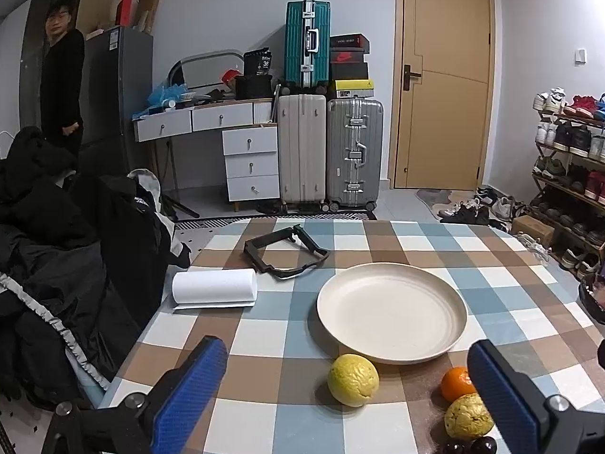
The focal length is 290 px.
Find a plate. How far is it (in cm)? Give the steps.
Pixel: (392, 319)
Edge pixels: (317, 303), (466, 324)
Size in pixels = sqrt((466 - 317)**2 + (324 - 303)**2) = 150 px
Real size ~ 23.5 cm
Distance from the camera = focal length * real size / size in pixels = 290 * 23.5 / 150 = 45.4 cm
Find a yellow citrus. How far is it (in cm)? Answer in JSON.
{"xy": [353, 379], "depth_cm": 29.7}
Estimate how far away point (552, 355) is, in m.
0.368
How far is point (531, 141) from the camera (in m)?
2.158
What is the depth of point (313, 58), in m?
1.650
